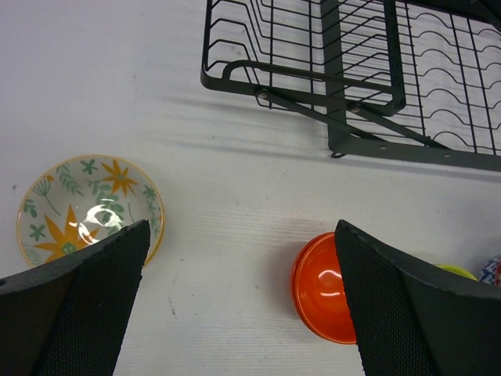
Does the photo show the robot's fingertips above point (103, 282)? Yes.
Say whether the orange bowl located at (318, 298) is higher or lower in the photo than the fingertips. In the photo, the orange bowl located at (318, 298) appears lower than the fingertips.
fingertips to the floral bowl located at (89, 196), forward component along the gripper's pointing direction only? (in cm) Looks like 12.4 centimeters.
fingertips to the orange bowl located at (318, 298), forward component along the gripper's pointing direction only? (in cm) Looks like 5.4 centimeters.
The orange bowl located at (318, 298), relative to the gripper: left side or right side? For the orange bowl located at (318, 298), it's right.
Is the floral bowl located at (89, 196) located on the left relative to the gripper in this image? Yes.
